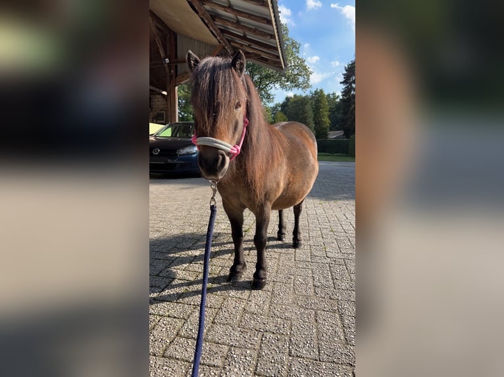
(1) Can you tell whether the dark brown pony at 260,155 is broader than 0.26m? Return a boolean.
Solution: True
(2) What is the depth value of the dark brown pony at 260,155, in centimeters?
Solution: 145.9cm
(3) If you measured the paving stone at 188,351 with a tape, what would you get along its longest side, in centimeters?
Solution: 20.6cm
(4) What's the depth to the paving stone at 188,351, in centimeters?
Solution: 114.6cm
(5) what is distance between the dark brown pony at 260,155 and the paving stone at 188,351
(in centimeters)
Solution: 82.5cm
